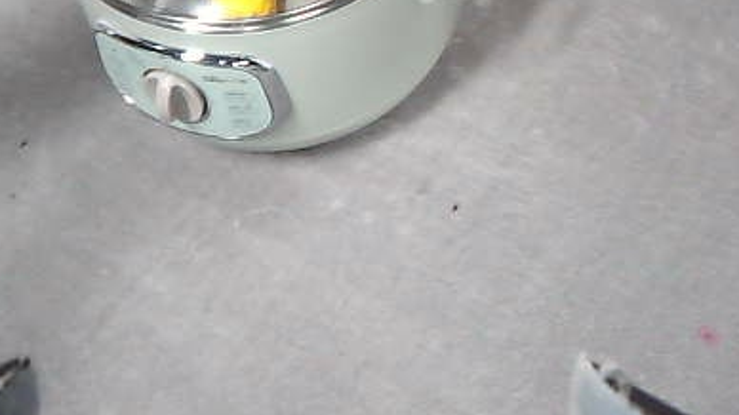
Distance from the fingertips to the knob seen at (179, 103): 382 millimetres.
